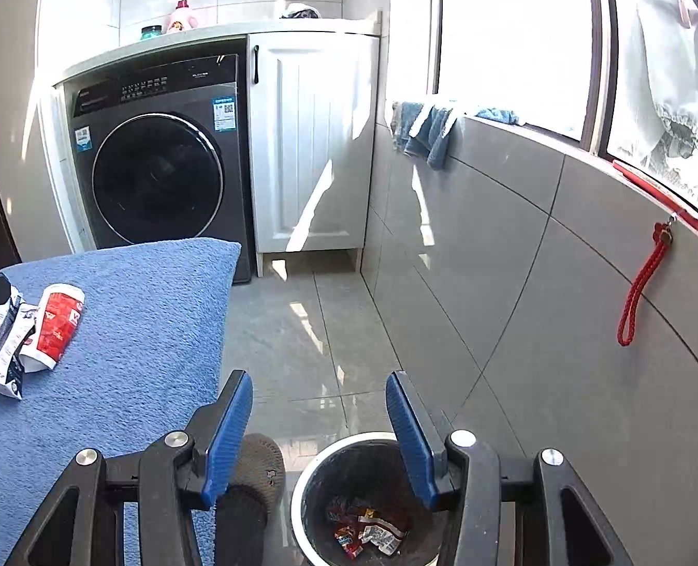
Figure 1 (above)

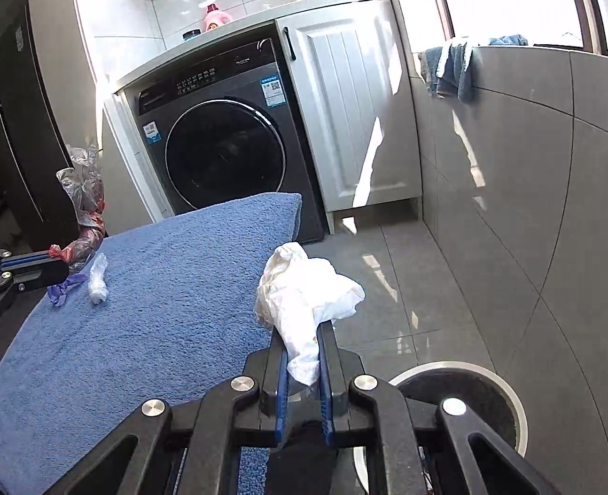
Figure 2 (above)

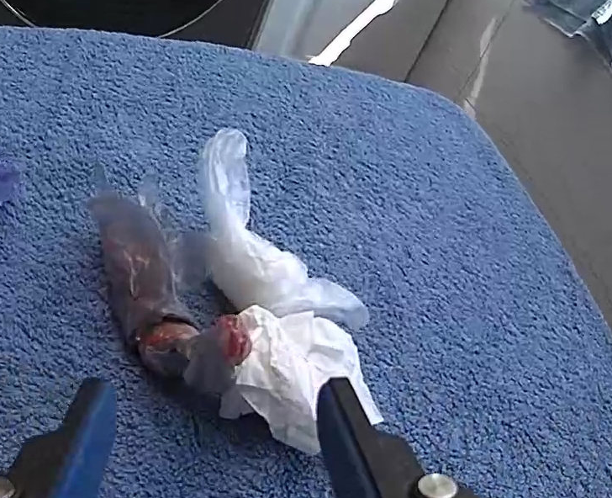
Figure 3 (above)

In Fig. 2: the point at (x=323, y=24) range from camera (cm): 75.1
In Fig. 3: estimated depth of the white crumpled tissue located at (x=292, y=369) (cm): 18.1
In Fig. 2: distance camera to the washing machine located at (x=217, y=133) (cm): 94.8
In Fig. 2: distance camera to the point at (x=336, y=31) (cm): 76.6
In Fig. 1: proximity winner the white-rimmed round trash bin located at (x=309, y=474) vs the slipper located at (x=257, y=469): white-rimmed round trash bin
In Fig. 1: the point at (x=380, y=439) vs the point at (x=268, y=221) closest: point at (x=380, y=439)
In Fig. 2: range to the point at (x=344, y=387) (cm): 7.4
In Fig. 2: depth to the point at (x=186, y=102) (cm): 88.8
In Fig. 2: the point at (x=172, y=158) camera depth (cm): 100.9
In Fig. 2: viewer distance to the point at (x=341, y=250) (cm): 113.7
